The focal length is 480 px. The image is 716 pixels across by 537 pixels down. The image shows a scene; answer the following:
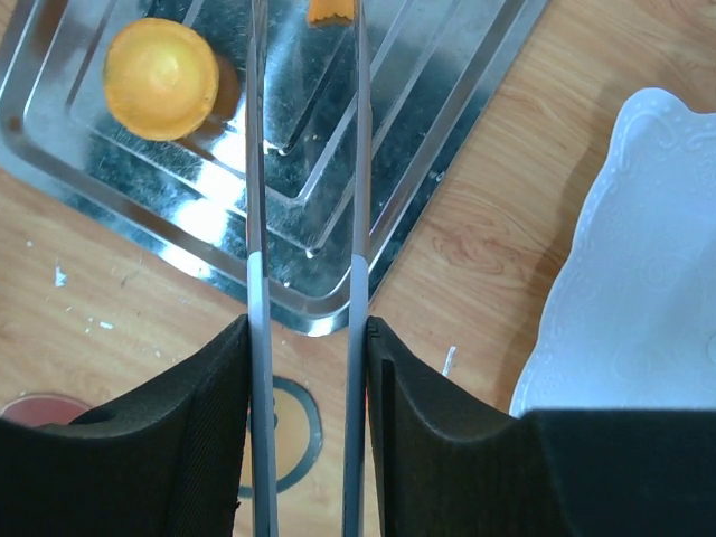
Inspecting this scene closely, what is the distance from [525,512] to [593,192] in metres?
0.264

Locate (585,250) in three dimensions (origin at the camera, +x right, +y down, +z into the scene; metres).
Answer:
(0.129, -0.010, 0.279)

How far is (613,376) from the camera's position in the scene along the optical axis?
0.306 m

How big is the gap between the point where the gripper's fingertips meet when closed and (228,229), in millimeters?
162

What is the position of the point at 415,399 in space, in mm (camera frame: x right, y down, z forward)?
(10, 23, 84)

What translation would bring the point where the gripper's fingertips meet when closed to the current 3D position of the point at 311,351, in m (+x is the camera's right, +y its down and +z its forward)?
(-0.016, 0.034, 0.157)

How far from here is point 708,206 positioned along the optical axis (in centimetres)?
28.8

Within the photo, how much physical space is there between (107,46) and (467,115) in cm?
21.3

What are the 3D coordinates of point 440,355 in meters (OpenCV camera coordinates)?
(0.051, 0.055, 0.307)

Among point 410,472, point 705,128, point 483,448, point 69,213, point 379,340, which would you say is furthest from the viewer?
point 69,213

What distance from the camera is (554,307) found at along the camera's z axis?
28.1cm

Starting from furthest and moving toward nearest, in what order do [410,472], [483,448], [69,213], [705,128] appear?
[69,213], [705,128], [410,472], [483,448]

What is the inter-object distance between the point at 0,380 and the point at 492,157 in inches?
13.76

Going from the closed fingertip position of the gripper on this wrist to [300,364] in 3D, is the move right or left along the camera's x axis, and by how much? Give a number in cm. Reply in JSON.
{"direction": "left", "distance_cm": 2.3}

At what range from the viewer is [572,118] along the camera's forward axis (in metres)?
0.283

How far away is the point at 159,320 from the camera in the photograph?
0.302m

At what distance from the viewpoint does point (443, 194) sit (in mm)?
290

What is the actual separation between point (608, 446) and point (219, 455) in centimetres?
7.9

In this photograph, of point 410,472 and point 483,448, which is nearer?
point 483,448

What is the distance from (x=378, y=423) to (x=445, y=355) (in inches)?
8.30

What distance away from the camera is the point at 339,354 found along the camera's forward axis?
30.6 cm

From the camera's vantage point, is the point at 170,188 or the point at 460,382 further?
the point at 460,382

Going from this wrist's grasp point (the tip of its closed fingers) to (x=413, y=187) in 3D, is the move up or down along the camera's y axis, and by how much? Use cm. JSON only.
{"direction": "up", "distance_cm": 6.6}

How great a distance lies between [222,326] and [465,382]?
0.522ft

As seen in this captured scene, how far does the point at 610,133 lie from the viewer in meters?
0.285

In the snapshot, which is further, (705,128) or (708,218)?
(708,218)

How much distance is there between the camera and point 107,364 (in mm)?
306
